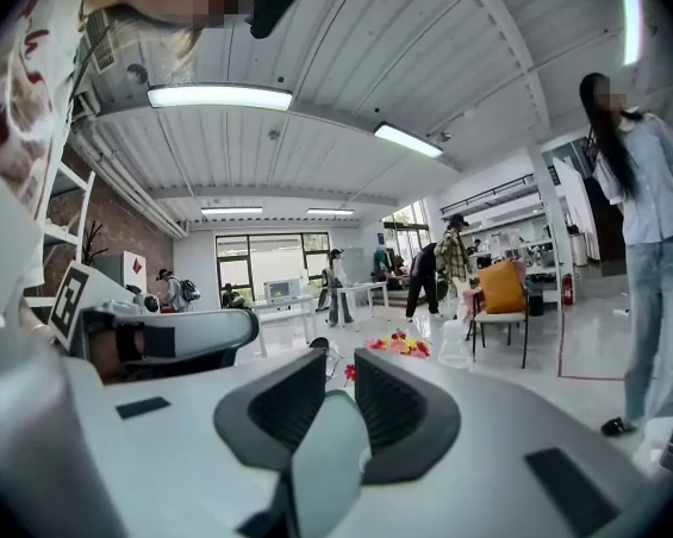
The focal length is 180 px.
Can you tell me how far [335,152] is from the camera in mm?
2530

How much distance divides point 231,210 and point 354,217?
333.3 centimetres

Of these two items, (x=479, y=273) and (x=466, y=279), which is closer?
(x=479, y=273)

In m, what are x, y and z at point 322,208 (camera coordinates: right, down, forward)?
(-0.322, -1.361, 3.926)

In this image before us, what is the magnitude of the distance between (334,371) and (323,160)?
304.2 cm

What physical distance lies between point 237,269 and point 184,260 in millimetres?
1515

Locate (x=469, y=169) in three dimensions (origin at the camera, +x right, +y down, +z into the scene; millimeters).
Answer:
(2821, -2065, 2971)

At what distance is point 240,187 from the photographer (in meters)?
2.97

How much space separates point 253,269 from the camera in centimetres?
481.9

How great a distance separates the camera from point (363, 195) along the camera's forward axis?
13.803ft

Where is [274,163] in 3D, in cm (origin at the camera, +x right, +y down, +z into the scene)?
(-99.7, -169.0, 254.1)

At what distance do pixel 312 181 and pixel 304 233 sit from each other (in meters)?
2.11

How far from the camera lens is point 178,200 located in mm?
2820

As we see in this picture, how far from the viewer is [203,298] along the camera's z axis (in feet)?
13.63

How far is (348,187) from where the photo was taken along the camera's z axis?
374.4cm

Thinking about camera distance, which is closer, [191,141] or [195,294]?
[191,141]

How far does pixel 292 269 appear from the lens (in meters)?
5.27

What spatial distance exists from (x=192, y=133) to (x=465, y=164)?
4783mm

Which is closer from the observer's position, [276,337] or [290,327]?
[276,337]

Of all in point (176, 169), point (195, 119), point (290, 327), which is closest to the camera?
point (195, 119)

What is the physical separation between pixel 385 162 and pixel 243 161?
2.42 m

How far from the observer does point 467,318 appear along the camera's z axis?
80.03 inches

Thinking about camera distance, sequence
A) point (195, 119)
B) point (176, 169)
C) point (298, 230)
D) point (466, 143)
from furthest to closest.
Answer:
point (298, 230) > point (466, 143) > point (176, 169) > point (195, 119)
